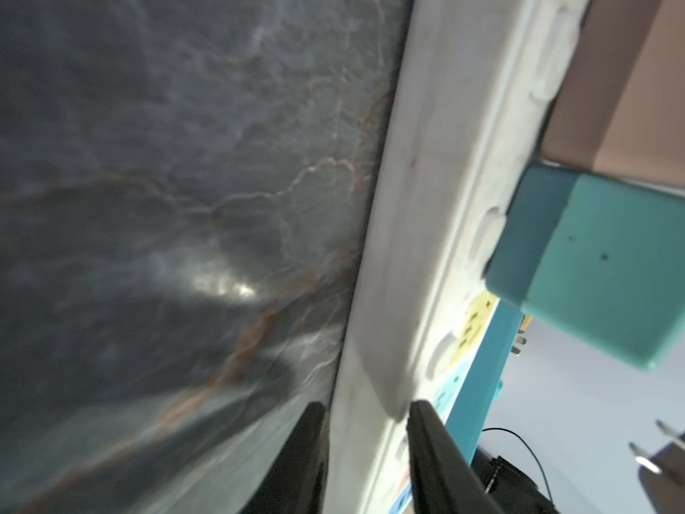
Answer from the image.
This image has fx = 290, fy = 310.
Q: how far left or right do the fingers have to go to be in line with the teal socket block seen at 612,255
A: Right 6.3 centimetres.
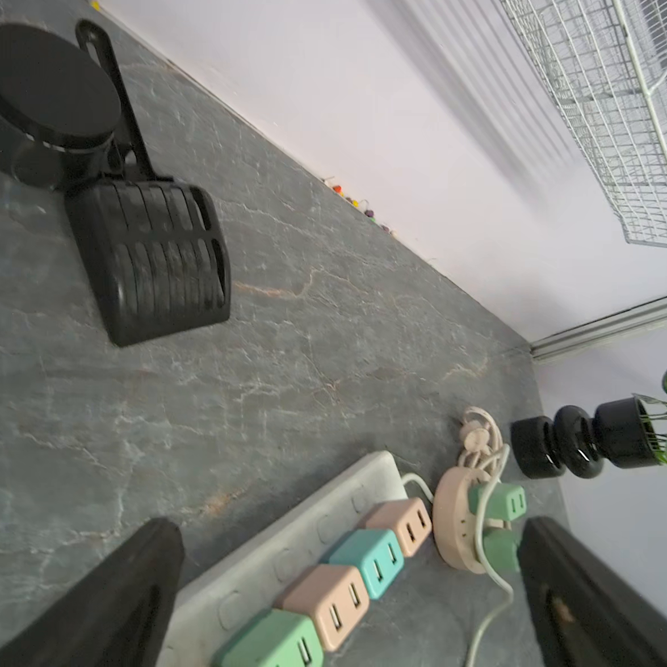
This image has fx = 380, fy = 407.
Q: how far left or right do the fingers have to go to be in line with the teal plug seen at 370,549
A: Right 1.8 centimetres.
